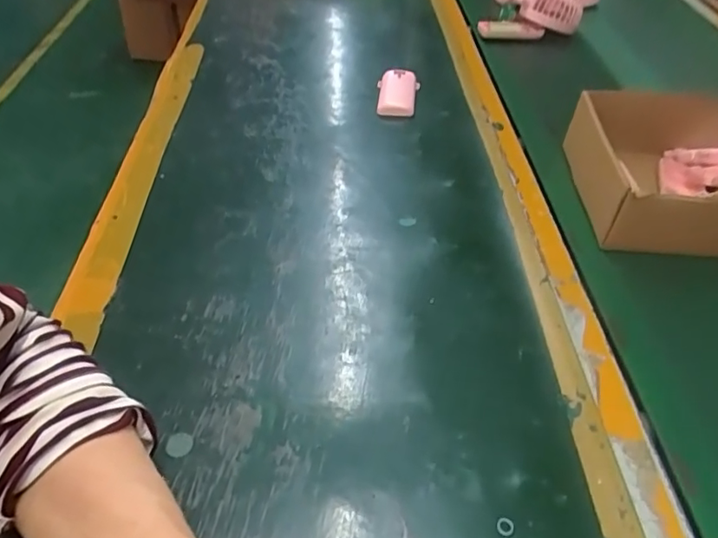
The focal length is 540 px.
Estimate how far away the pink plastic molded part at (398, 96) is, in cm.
65.2
